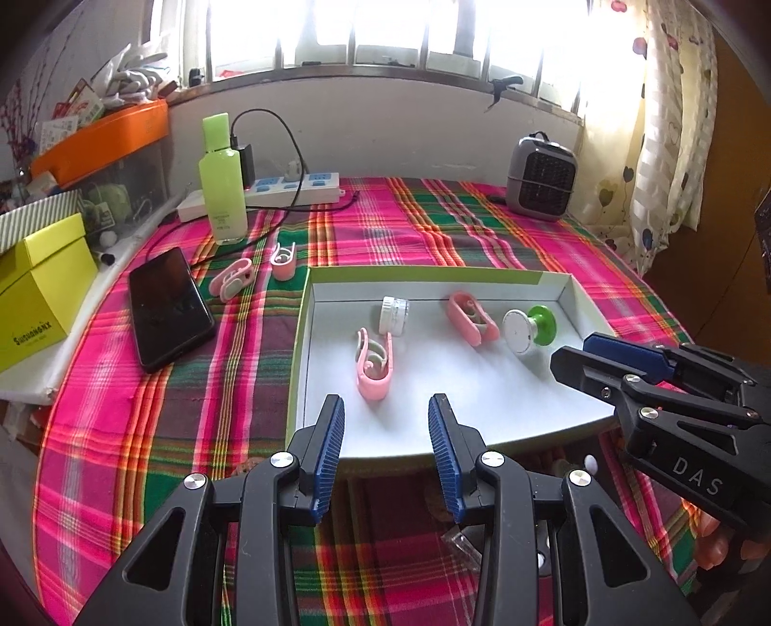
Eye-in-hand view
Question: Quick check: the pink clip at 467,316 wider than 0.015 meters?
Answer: yes

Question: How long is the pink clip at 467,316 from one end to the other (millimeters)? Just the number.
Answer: 47

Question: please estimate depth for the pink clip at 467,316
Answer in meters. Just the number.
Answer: 0.220

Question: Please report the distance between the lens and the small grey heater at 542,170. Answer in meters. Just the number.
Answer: 0.365

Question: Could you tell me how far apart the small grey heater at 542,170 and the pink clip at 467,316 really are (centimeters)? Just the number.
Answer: 32.7

